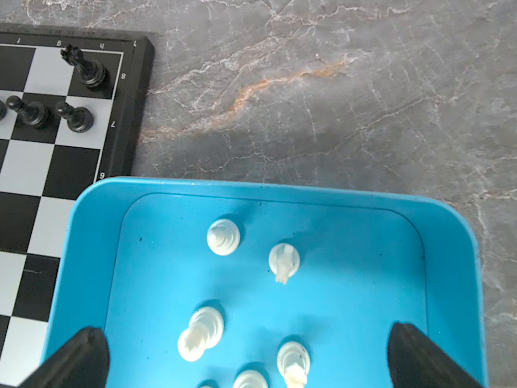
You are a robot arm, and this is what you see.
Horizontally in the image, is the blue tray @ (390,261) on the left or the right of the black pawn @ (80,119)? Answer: Right
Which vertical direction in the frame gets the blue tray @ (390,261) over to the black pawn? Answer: Up
